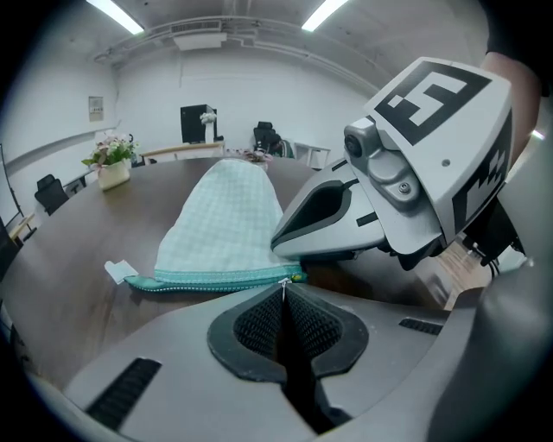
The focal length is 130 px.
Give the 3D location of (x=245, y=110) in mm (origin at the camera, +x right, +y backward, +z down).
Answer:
(-783, -2430, -2513)

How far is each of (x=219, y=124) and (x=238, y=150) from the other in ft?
2.651

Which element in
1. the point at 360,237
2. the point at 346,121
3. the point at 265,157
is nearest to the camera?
the point at 360,237

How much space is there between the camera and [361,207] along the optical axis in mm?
87

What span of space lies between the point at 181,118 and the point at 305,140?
9.626 ft

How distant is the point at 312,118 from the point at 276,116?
37.29 inches

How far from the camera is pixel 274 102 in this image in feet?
8.019

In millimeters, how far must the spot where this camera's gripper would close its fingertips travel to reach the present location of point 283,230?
50

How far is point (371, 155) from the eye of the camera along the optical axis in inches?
3.13

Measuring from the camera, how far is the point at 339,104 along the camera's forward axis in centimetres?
268.3

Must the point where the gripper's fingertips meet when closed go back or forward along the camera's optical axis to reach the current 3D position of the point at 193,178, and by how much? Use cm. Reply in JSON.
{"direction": "forward", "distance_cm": 23.6}

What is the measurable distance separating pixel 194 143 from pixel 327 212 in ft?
6.584

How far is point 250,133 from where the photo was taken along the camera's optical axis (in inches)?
109.34

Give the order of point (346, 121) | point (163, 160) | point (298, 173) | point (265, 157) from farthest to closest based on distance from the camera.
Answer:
point (346, 121)
point (163, 160)
point (298, 173)
point (265, 157)

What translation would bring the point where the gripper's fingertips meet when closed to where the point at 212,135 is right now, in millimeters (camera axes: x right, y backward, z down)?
(-820, -1188, -1074)

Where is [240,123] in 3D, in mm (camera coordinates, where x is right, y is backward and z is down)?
(-921, -2584, -2262)

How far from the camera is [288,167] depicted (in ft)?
1.752

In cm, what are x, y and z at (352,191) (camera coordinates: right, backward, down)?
(5.8, -9.5, -2.3)

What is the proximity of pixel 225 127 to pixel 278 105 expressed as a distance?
134.8cm

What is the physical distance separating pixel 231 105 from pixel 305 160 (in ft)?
7.782

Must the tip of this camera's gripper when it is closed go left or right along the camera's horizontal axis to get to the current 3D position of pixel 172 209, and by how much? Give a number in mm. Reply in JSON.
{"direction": "left", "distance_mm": 218}

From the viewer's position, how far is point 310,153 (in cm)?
278.5

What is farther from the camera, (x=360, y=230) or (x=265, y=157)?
(x=265, y=157)

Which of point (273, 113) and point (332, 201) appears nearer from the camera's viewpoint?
point (332, 201)

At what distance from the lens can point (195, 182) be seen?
322 millimetres

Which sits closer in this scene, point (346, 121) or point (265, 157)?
point (265, 157)

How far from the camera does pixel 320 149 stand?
2.629 meters
